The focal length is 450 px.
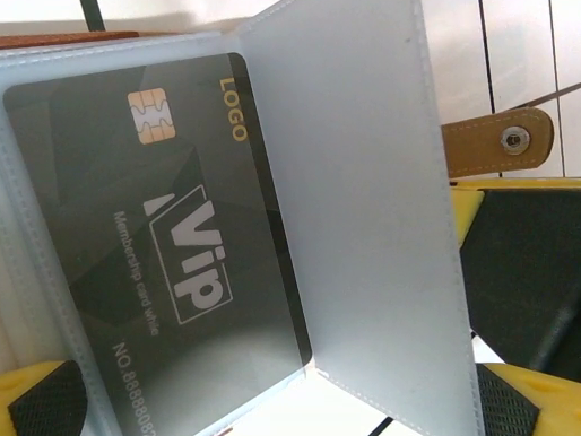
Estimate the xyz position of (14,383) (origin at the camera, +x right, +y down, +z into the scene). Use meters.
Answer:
(-0.050, 0.030, 0.077)

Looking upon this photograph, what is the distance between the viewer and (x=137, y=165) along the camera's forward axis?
0.094 meters

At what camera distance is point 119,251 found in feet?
0.300

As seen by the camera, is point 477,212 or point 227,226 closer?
point 227,226

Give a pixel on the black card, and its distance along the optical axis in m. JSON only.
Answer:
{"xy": [163, 253], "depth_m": 0.098}

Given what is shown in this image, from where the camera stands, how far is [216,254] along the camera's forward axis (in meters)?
0.107

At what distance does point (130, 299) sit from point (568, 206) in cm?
11.3

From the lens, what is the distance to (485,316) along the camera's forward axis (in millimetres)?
135

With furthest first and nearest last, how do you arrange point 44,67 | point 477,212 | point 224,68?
point 477,212, point 224,68, point 44,67

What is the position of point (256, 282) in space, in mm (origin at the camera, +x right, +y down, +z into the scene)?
(-9, 17, 115)

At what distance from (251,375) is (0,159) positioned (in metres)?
0.076

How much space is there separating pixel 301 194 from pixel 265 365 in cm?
4.7

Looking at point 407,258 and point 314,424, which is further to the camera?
point 314,424

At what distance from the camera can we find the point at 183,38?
0.101 m

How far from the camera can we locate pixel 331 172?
9.6cm

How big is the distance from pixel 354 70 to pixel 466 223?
0.072 m

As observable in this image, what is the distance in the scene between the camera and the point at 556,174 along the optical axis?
306 millimetres

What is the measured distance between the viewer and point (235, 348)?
111 millimetres
